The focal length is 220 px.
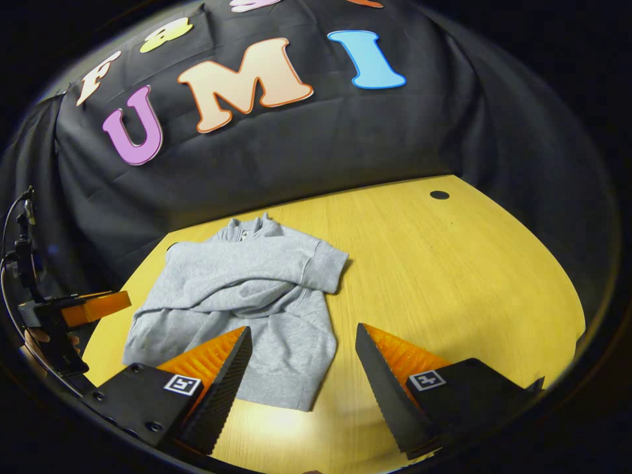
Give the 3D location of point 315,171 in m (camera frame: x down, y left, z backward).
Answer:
(-0.223, 0.001, -0.606)

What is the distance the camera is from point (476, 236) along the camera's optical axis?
0.328 m

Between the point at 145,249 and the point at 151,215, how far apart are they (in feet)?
0.678

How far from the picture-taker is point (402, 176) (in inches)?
23.73

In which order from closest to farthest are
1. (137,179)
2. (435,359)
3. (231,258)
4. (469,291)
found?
(435,359), (469,291), (231,258), (137,179)

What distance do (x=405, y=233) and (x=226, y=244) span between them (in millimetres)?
372

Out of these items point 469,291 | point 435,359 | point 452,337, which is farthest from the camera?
point 469,291

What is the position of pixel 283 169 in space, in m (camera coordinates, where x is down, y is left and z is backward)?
(-0.232, 0.096, -0.604)

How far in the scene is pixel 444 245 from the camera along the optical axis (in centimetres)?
33.8

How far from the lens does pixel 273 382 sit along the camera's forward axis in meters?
0.198

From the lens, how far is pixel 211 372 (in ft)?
0.246

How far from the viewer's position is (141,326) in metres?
0.283

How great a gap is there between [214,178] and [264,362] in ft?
2.041

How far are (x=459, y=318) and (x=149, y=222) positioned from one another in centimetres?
97.7

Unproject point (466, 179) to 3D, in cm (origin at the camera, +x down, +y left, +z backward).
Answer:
(-23.6, -54.3, -59.0)

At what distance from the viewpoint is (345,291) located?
0.314m

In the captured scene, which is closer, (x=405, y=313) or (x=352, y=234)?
(x=405, y=313)

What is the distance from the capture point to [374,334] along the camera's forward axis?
123mm

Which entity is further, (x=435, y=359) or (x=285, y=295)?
(x=285, y=295)

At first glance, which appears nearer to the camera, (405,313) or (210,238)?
(405,313)

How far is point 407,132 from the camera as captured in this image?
0.520 metres

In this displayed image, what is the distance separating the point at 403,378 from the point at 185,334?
35.0cm

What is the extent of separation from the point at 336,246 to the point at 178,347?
1.202 ft
